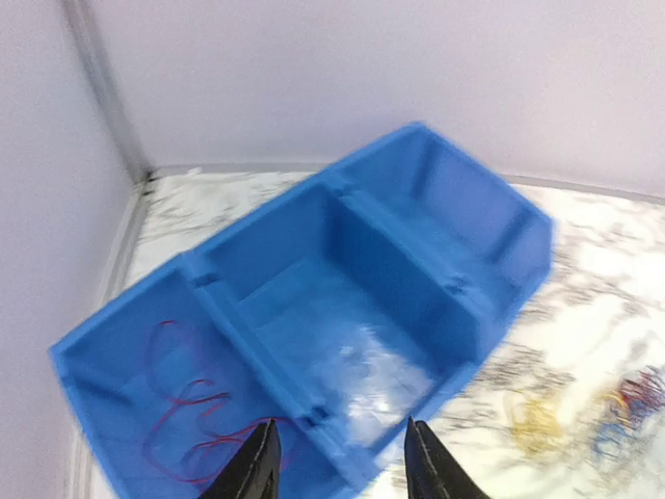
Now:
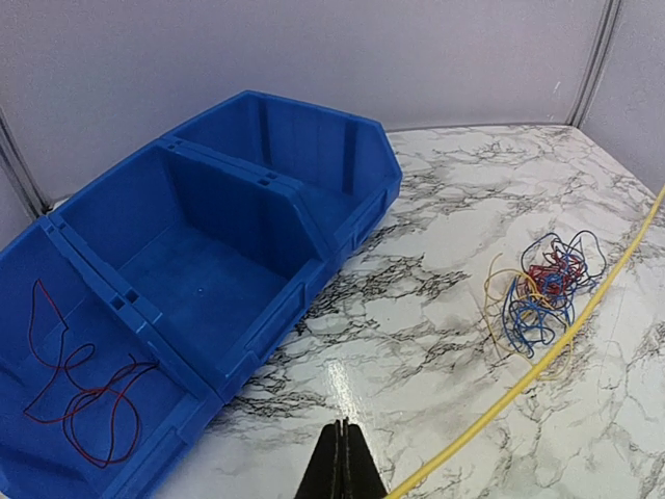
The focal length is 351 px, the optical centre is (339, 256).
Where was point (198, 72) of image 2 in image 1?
[361, 79]
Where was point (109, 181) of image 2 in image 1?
[263, 219]
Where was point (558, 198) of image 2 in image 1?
[658, 303]
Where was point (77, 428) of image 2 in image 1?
[199, 467]
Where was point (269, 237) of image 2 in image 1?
[431, 324]
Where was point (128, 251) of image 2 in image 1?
[262, 280]
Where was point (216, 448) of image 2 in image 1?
out of view
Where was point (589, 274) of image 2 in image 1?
[662, 394]
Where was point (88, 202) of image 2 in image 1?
[237, 241]
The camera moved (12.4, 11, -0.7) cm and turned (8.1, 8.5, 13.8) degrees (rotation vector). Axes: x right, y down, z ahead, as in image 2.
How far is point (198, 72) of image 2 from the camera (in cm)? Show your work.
Same point in image 1: (361, 79)
Lens distortion: too large to triangulate
Depth ≈ 43.3 cm
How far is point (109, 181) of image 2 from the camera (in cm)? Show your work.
Same point in image 1: (263, 219)
Lens distortion: too large to triangulate
Depth ≈ 30.4 cm
